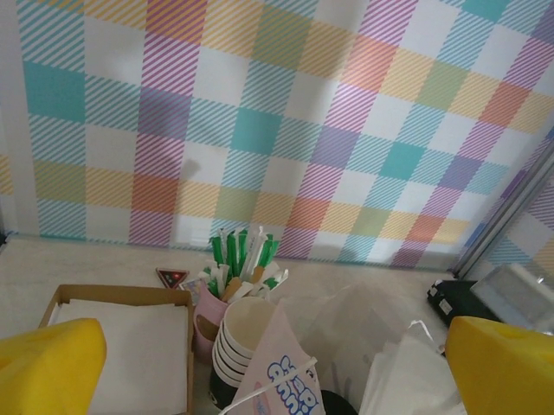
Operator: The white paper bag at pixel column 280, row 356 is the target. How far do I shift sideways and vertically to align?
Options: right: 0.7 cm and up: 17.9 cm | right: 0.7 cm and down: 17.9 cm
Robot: right: 0.7 cm and down: 17.9 cm
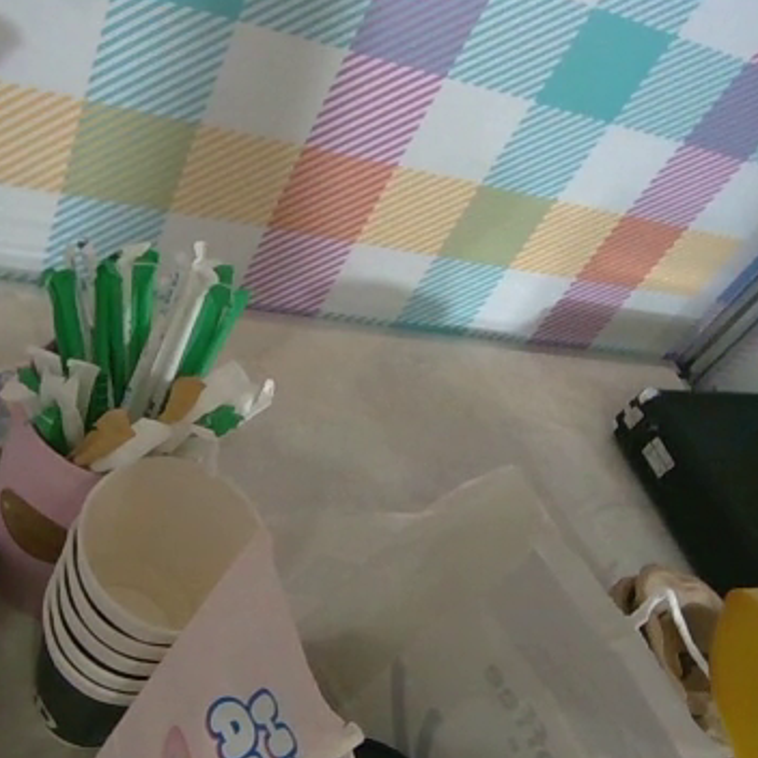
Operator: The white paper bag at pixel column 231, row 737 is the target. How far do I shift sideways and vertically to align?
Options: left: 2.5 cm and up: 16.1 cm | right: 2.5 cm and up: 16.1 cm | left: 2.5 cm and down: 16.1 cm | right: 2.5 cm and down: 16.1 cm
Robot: left: 2.5 cm and down: 16.1 cm
